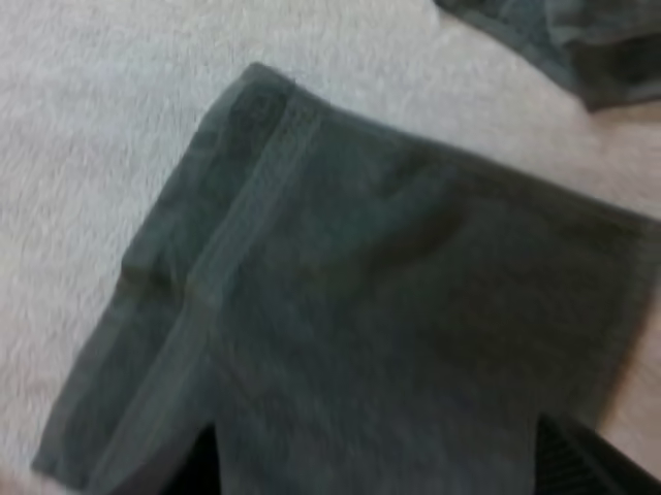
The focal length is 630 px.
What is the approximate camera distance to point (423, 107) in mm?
361

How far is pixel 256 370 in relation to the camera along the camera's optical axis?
359 millimetres

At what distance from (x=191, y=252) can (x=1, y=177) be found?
0.14 meters

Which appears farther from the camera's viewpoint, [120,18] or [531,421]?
[120,18]

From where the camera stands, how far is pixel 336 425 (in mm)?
346

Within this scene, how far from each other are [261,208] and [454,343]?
13.6 centimetres

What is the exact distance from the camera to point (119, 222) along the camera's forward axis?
0.39 m

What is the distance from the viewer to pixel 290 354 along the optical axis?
35.5 cm

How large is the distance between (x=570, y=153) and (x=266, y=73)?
0.596 feet

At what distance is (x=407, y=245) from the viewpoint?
1.149 feet

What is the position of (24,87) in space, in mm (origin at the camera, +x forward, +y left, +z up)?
(410, 203, 110)

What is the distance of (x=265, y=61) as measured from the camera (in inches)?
15.08

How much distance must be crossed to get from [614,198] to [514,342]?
9.3 centimetres

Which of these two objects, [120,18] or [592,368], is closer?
[592,368]

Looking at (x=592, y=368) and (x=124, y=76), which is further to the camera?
(x=124, y=76)

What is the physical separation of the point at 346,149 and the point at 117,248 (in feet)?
0.50

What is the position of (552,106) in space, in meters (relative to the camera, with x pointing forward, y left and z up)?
(0.348, -0.117, 0.083)

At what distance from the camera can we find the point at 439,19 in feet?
1.20

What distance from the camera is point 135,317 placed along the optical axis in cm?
37.8

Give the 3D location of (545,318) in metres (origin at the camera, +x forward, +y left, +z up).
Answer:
(0.332, -0.109, -0.032)

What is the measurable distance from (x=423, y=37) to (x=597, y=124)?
10.9cm
